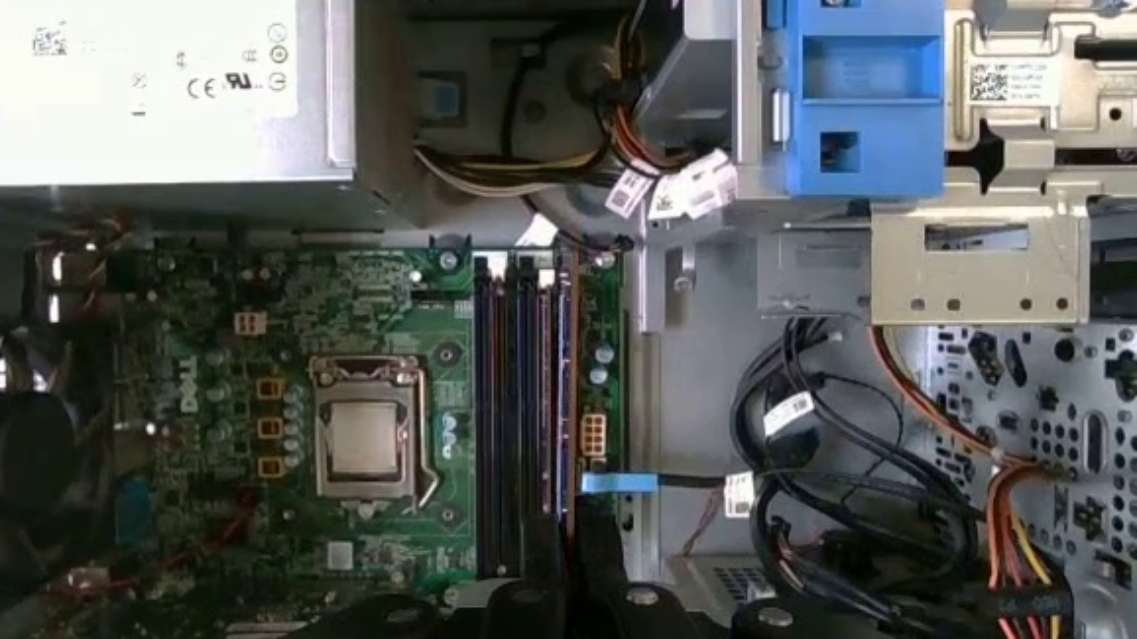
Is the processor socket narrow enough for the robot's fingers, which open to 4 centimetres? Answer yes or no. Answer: no
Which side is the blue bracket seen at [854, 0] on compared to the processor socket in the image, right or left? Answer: right
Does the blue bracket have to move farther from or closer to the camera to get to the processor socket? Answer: farther
